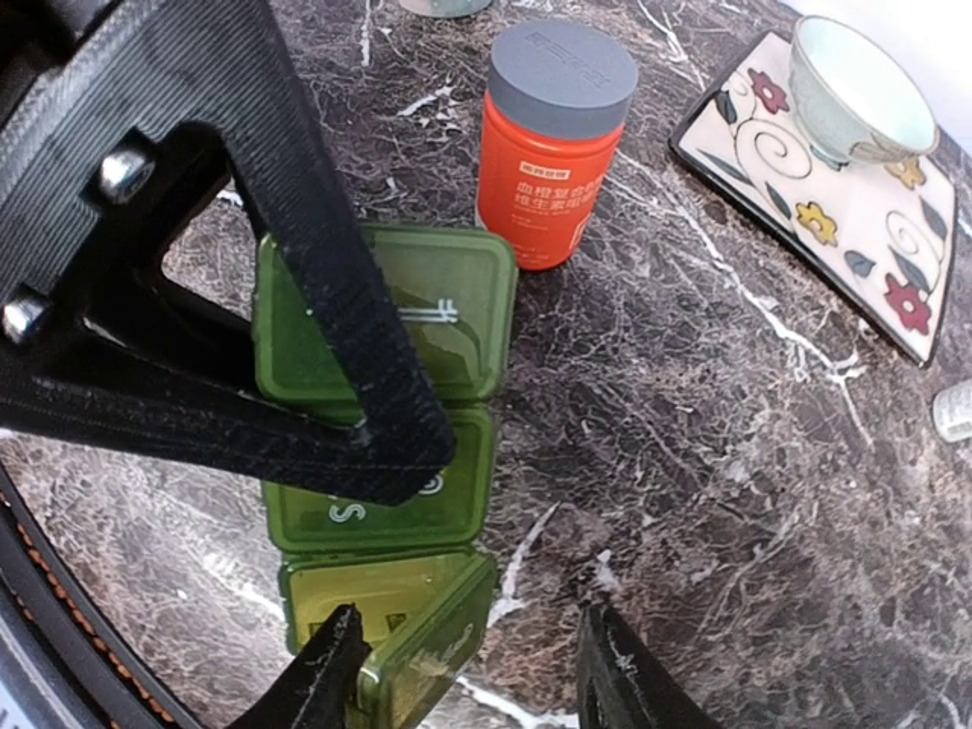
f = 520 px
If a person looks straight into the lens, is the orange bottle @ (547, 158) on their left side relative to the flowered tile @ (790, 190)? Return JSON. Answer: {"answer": "no"}
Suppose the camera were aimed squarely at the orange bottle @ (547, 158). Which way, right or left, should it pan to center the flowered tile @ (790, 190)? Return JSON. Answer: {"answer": "right"}
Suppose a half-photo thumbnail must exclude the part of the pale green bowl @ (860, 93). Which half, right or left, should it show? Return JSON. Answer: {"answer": "left"}
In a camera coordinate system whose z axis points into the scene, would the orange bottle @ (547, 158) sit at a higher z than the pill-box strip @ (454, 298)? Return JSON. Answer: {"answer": "yes"}
